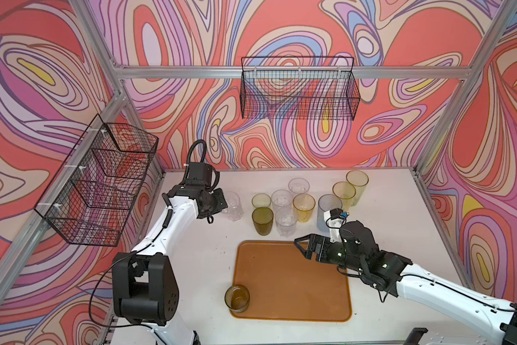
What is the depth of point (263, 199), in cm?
103.9
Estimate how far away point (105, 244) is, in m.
0.702
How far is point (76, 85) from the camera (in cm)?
75.9
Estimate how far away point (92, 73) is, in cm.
82.8
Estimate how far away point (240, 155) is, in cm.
121.1
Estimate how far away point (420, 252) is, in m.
0.981
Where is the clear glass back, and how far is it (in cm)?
(297, 185), 112.5 cm
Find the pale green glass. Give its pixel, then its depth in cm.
(259, 200), 103.8 cm
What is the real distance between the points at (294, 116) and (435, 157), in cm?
63.1
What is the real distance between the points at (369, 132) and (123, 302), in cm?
103.2
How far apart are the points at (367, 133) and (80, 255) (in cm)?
109.1
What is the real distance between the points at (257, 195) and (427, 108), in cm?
73.7
